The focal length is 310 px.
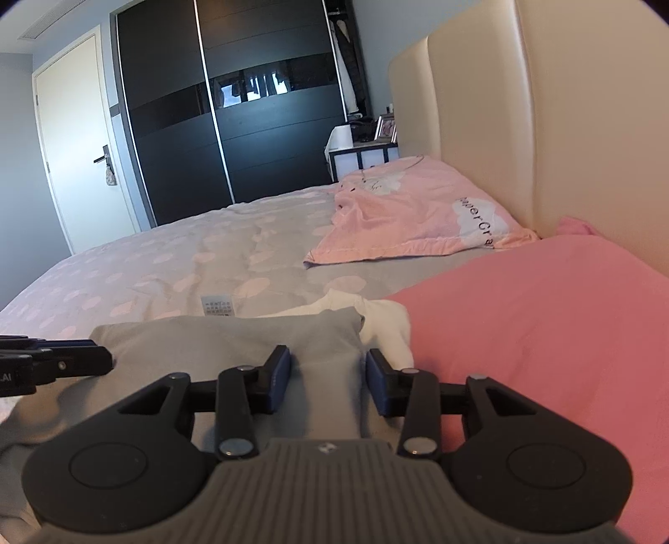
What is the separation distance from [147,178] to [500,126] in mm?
2410

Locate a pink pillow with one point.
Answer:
[544,335]

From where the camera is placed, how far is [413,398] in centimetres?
7.9

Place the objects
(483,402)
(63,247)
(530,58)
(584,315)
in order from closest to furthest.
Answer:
(483,402)
(584,315)
(530,58)
(63,247)

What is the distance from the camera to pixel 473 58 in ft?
1.73

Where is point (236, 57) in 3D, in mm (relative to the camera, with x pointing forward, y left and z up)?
(1749, 664, 1592)

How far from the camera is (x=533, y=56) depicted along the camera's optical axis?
13.38 inches

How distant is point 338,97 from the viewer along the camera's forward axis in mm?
1945

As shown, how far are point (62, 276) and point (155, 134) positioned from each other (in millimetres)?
1483

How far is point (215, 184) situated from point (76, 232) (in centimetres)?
148.6

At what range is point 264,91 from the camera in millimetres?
1896

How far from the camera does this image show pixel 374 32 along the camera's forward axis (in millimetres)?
1417

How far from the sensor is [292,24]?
1671mm

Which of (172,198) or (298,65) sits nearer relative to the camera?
(298,65)

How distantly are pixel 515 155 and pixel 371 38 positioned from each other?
1.60 m

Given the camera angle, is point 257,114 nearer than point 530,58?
No

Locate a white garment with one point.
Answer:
(376, 322)

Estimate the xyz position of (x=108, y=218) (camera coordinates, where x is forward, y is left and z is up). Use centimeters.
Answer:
(212.1, 185.7, 52.2)

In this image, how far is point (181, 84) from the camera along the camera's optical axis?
1.78 m
